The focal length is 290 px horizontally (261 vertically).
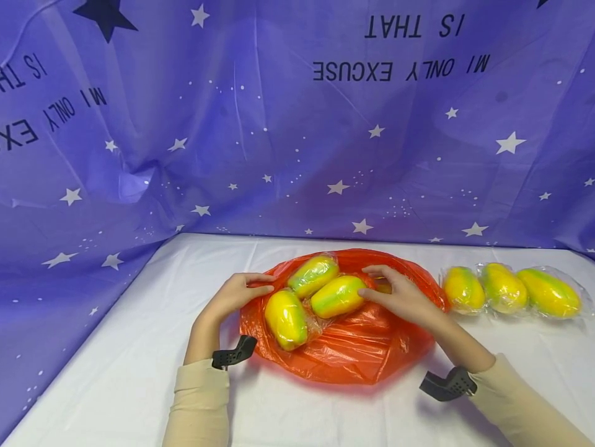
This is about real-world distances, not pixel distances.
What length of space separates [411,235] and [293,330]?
37.0 cm

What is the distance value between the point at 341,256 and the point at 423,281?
0.529ft

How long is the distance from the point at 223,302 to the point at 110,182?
0.280m

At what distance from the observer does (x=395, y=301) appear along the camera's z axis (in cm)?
40.7

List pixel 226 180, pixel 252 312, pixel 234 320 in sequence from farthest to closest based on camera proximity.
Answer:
pixel 226 180 → pixel 234 320 → pixel 252 312

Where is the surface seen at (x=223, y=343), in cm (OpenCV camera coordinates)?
(-13.0, 23.7, 52.5)

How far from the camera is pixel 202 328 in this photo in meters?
0.433

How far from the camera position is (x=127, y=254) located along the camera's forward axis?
65.7cm

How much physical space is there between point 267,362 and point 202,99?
1.674ft

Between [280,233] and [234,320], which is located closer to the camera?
[234,320]

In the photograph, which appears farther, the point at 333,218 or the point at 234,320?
the point at 333,218

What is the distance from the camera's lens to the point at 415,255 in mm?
653

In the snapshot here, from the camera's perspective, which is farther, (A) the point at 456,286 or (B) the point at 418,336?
(A) the point at 456,286

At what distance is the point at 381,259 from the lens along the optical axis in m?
0.563

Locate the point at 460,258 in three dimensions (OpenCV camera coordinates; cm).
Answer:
(36.6, 8.8, 63.3)

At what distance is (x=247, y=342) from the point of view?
42.3 cm

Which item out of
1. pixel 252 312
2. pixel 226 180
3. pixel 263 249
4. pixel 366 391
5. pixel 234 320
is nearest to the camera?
pixel 366 391

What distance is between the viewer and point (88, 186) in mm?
433

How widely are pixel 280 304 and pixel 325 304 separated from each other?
7.8 cm

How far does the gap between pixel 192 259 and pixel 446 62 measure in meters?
0.648

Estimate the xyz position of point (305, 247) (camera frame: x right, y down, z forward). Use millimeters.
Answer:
(21, 66, 706)

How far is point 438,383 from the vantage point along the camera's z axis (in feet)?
1.145

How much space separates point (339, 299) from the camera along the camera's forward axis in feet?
1.674
